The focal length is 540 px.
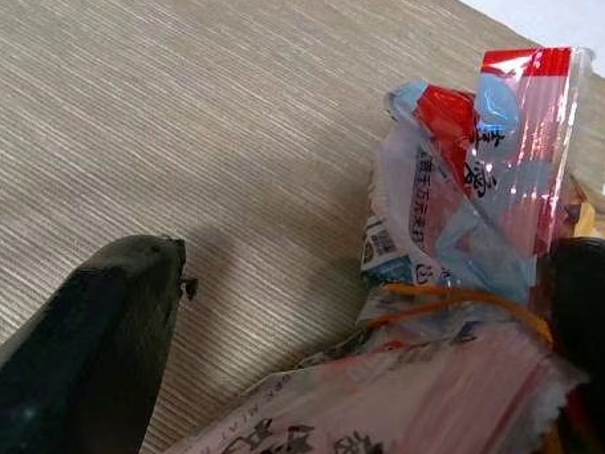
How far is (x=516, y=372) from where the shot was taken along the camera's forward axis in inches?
2.82

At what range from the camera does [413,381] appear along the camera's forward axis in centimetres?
7.5

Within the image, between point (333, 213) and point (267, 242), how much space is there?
0.065 feet

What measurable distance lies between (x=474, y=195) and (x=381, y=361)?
36mm

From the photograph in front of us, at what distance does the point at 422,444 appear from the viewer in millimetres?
67

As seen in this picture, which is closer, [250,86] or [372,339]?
[372,339]

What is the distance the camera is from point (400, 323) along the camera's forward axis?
0.324 feet

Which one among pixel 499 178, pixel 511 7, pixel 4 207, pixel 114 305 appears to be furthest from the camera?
pixel 511 7

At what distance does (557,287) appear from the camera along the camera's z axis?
9.1 cm

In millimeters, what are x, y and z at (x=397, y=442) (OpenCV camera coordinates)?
(12, 27, 68)

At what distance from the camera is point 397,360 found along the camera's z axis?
0.08 metres

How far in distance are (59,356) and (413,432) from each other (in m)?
0.04

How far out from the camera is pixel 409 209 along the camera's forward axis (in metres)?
0.11

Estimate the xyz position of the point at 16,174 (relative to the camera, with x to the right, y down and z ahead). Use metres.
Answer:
(-0.068, -0.013, 0.129)

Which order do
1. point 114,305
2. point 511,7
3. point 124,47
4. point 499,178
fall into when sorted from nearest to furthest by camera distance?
1. point 114,305
2. point 499,178
3. point 124,47
4. point 511,7

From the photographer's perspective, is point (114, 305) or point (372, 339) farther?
point (372, 339)

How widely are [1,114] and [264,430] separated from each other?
0.11 meters

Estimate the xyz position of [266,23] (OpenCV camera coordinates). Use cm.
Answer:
(-1.2, -6.6, 17.1)

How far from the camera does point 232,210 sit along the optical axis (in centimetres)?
13.4

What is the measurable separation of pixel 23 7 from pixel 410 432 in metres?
0.16

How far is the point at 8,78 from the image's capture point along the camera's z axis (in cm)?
14.2

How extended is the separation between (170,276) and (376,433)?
0.04m
